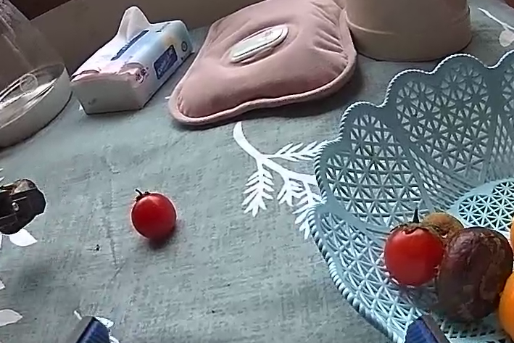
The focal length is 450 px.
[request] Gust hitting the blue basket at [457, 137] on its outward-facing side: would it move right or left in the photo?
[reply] left
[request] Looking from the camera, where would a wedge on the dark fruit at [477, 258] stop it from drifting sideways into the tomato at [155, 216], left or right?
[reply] left
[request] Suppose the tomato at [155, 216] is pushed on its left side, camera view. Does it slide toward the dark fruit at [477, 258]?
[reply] yes
